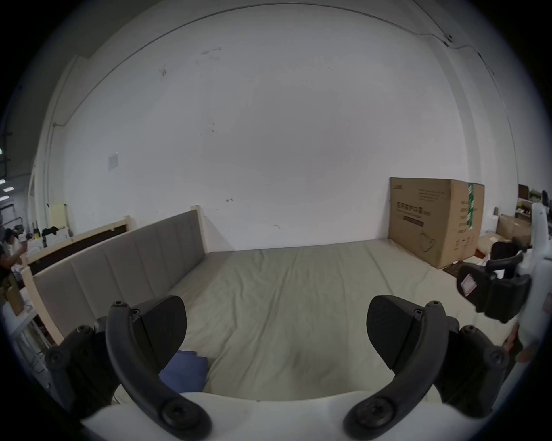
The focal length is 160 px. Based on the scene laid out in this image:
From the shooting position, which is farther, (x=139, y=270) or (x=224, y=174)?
(x=224, y=174)

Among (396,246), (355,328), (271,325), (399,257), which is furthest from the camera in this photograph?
(396,246)

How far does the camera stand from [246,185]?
3.698 ft

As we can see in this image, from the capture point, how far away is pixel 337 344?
372mm

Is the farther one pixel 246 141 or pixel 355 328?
pixel 246 141

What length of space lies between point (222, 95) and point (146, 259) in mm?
1226

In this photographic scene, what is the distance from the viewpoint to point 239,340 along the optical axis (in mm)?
420

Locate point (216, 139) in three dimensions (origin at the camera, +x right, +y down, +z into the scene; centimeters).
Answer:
(-44.4, -60.3, 106.0)

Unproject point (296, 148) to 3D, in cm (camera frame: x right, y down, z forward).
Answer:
(14.1, -50.8, 105.6)

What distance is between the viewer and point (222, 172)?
1.113 metres

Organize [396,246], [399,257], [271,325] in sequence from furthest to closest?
[396,246] > [399,257] > [271,325]

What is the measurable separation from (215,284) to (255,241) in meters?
0.509

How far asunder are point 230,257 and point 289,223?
1.592 feet

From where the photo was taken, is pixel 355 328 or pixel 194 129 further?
pixel 194 129

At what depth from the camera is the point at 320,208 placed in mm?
1143

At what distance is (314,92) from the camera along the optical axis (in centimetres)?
94.6

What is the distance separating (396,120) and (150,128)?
83.83 inches

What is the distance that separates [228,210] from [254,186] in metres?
0.259

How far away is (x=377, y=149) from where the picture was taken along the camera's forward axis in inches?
40.04

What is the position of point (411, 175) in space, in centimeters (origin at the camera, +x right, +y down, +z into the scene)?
(112.6, -38.4, 102.5)

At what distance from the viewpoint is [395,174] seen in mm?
1050

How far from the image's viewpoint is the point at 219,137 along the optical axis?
105.5 cm

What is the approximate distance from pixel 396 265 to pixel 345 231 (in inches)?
19.44
